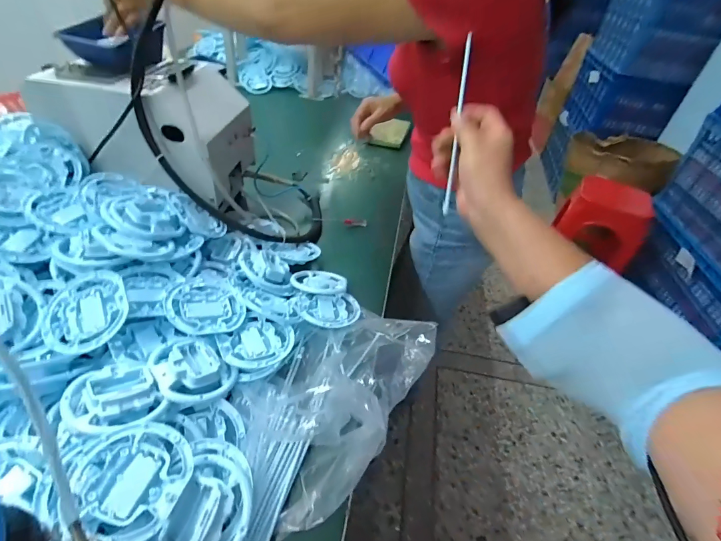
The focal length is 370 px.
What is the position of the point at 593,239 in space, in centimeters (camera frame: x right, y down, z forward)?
(116.1, -15.5, 185.6)

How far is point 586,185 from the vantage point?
5.570 feet

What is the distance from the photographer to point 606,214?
5.651 ft

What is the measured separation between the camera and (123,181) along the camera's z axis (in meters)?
0.62

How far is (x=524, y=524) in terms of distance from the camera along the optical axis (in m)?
1.14

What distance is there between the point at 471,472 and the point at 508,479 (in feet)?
0.41

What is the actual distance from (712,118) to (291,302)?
2158mm

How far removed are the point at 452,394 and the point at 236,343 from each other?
112.9 cm

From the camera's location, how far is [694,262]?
164.9 centimetres

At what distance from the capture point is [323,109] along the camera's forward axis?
4.900ft

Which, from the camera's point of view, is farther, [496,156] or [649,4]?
[649,4]

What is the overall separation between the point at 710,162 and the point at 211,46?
2.28 metres

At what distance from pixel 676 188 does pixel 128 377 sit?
2356 mm

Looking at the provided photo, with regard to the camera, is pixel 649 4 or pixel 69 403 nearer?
pixel 69 403

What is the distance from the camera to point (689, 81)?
81.30 inches

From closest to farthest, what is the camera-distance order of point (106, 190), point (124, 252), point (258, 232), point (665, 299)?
point (124, 252)
point (106, 190)
point (258, 232)
point (665, 299)

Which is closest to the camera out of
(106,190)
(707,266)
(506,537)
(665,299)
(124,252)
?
(124,252)

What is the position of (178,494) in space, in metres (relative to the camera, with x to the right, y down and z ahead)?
(-0.174, 0.214, 0.357)

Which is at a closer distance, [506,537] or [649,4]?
[506,537]

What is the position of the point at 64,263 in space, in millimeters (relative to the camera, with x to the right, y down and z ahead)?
(-410, -10, 517)

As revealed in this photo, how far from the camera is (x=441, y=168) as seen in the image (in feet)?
1.38

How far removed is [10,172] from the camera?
1.860 feet

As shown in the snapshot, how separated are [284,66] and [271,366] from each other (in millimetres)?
1509
